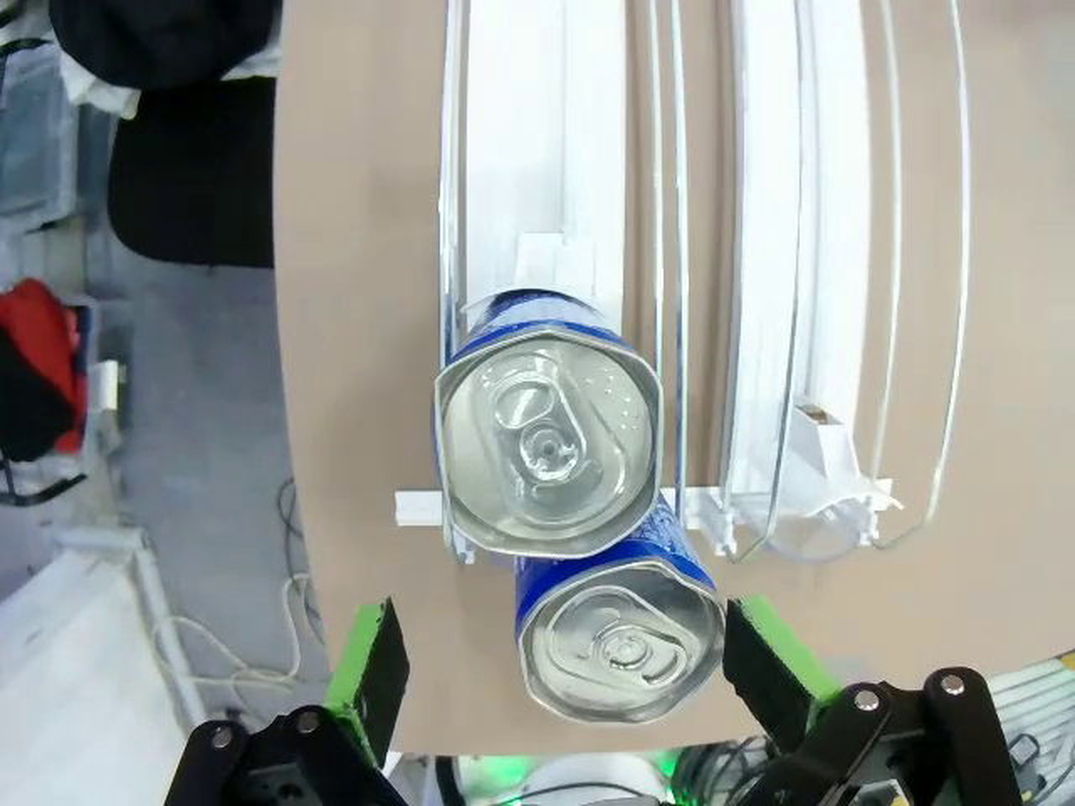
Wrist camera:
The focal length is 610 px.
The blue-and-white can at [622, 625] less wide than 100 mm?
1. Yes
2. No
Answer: 1. Yes
